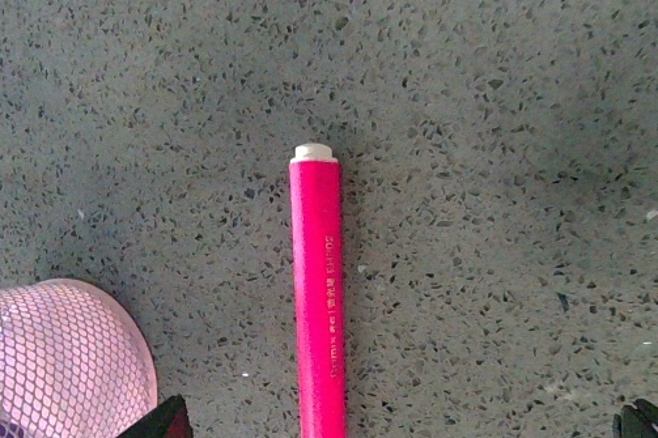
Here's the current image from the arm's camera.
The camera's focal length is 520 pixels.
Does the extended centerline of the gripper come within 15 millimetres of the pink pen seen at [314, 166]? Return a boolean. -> False
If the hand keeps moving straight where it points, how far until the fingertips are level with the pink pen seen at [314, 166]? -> Roughly 0.082 metres
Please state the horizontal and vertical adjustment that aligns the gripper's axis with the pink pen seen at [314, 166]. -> Left by 0.019 metres, up by 0.025 metres
